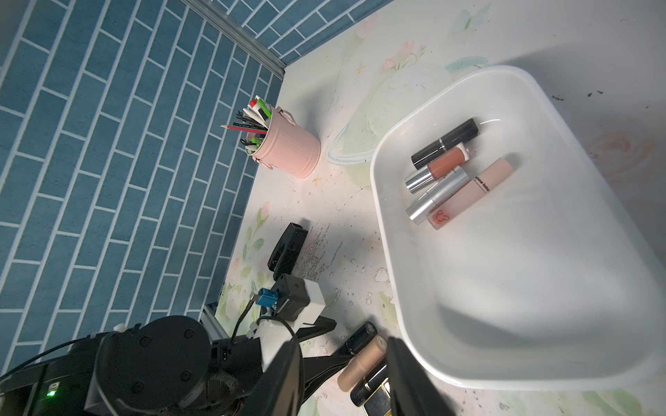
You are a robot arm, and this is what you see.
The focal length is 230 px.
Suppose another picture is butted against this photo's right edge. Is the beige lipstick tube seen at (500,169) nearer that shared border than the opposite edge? yes
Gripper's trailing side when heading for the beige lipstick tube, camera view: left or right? left
